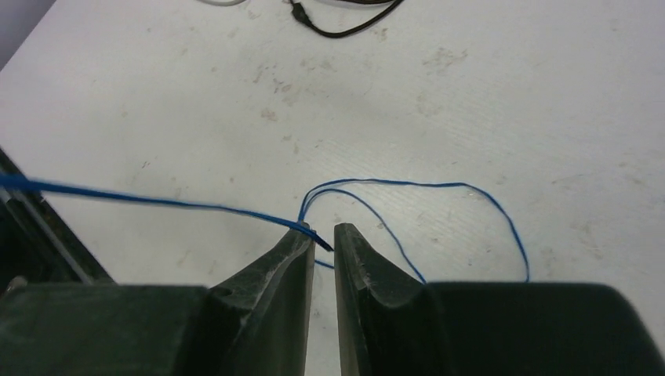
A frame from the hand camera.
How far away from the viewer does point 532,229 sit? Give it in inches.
9.6
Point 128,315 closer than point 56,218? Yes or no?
yes
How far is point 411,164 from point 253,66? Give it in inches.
8.0
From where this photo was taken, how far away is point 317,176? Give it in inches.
12.0
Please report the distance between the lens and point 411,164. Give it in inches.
11.2
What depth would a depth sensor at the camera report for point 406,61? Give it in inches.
12.3
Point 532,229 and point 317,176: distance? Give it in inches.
6.9
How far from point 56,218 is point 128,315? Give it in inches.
18.7
